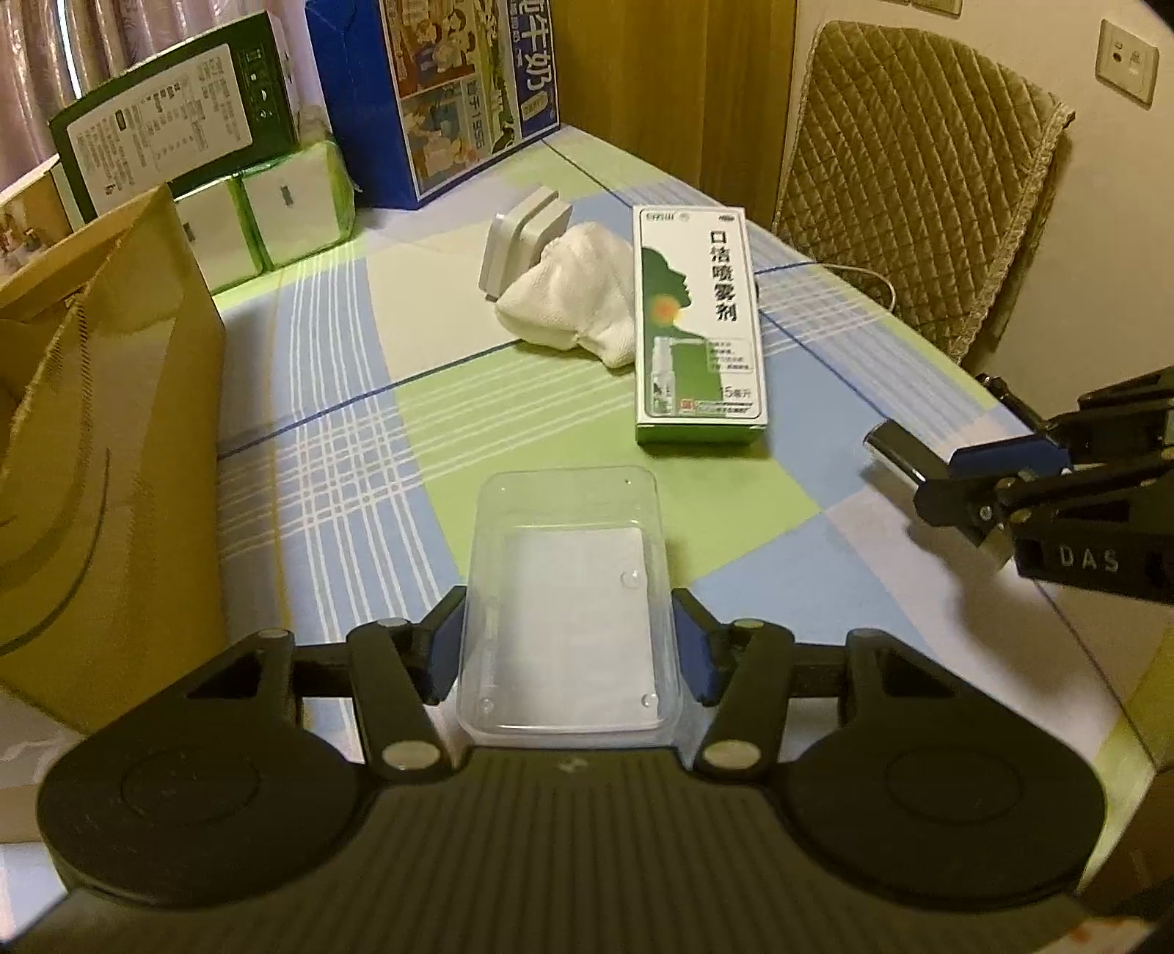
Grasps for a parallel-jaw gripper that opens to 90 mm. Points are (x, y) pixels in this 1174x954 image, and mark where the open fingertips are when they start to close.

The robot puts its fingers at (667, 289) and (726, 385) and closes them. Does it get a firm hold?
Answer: No

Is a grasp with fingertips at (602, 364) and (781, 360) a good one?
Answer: Yes

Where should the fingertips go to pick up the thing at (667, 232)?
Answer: [[610, 330], [774, 335]]

